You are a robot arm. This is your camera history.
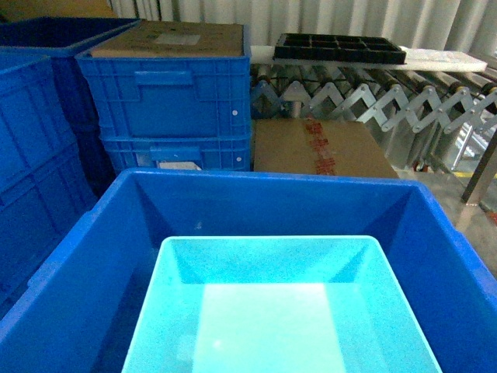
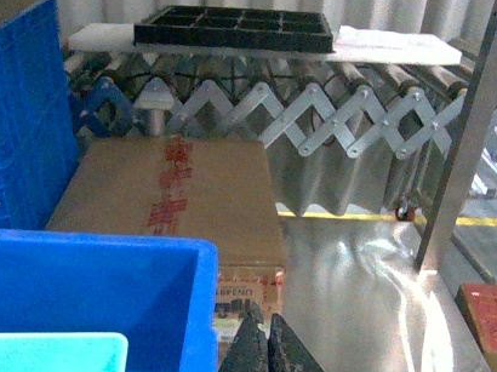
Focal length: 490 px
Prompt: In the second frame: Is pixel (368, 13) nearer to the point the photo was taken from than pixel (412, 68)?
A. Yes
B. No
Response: B

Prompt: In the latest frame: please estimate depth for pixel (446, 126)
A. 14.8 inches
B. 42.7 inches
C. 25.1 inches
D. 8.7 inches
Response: B

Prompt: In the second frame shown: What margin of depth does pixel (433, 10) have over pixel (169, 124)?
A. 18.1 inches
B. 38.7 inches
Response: A

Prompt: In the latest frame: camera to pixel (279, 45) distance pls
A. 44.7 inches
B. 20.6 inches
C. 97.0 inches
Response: A

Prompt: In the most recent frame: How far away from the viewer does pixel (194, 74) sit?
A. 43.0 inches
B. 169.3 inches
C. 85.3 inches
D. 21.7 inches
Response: A

